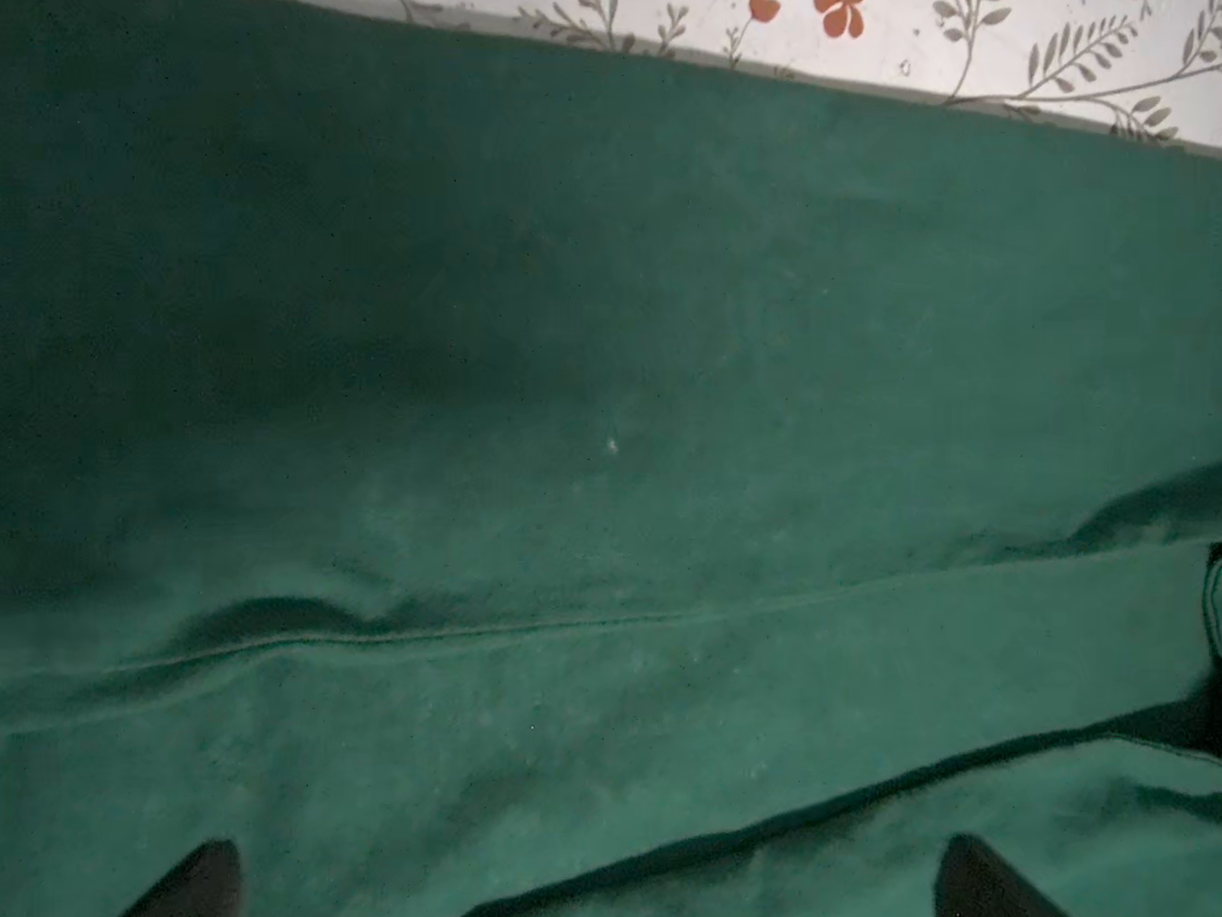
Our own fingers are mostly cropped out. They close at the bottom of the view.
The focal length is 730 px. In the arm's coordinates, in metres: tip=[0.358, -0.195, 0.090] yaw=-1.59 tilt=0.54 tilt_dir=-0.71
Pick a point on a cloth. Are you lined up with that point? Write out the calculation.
Cloth: at (392, 453)
Where the gripper would land: (461, 696)
Gap right in the image ≈ -0.014 m
Gap up in the image ≈ 0.050 m
Image right, in the arm's axes = (cos(yaw), sin(yaw)) = (cos(-1.59), sin(-1.59)) = (-0.019, -1.000)
Image up, in the arm's axes = (-sin(yaw), cos(yaw)) = (1.000, -0.019)
Move = gap right · image right + gap up · image up = -0.014 · (-0.019, -1.000) + 0.050 · (1.000, -0.019) = (0.050, 0.013) m
New position = tip + move = (0.358, -0.195) + (0.050, 0.013) = (0.408, -0.182) m
Distance to move = √(0.050² + 0.013²) = 0.052 m
Lined up (within 0.02 m)? 0.052 ≥ 0.02, so no
